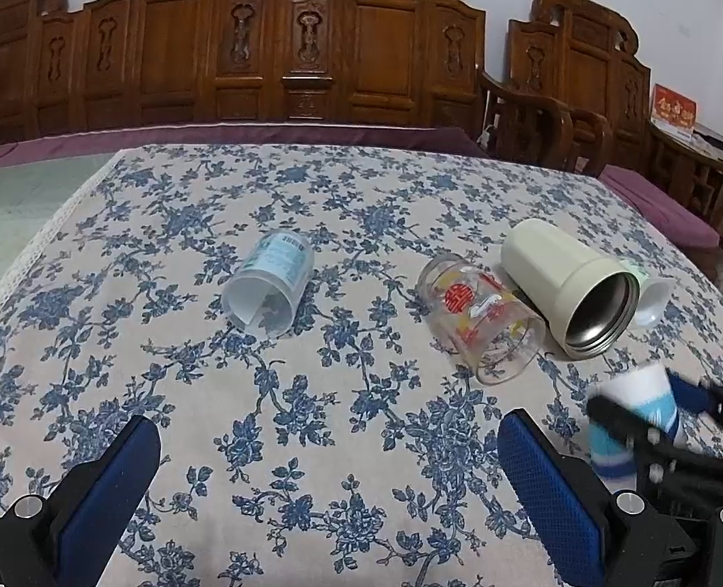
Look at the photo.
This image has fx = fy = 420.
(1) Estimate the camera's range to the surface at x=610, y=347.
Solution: Roughly 14.1 inches.
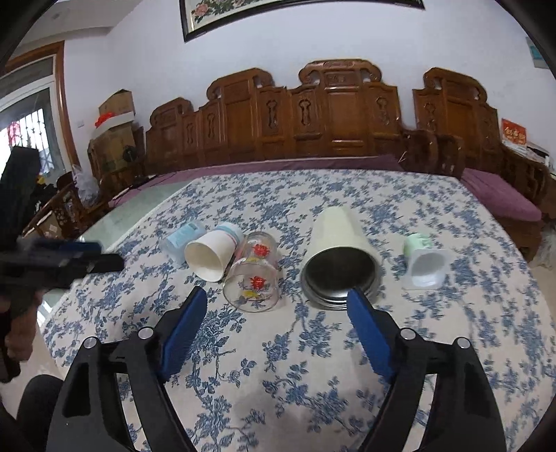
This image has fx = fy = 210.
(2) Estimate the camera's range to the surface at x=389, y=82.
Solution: Roughly 36.6 inches.
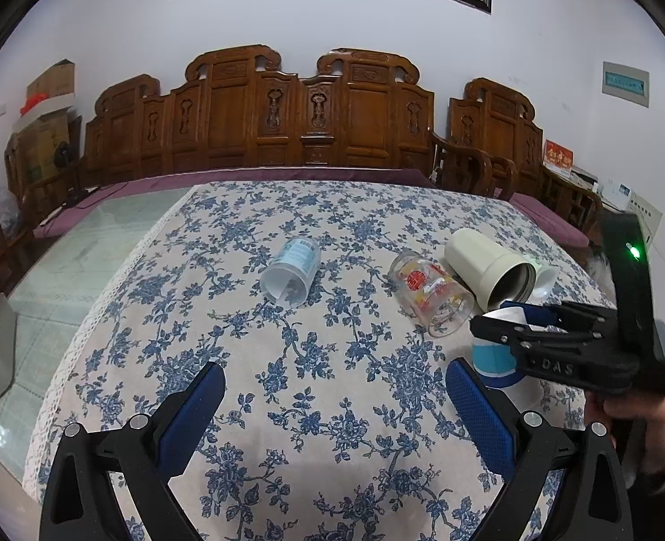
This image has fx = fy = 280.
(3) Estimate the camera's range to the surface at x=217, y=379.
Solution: Roughly 4.0 inches.
